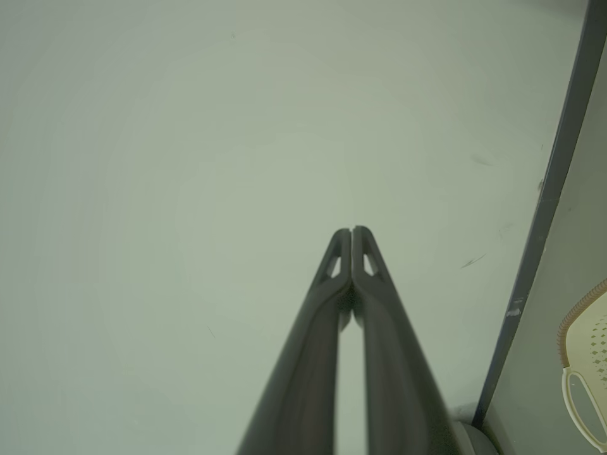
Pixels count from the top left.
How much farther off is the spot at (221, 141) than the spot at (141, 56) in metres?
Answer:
0.073 m
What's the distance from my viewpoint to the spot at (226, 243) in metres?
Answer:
0.612 m
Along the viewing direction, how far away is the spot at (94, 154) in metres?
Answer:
0.506 m
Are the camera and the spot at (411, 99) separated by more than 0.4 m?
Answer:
yes
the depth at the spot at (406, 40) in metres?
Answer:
0.431 m
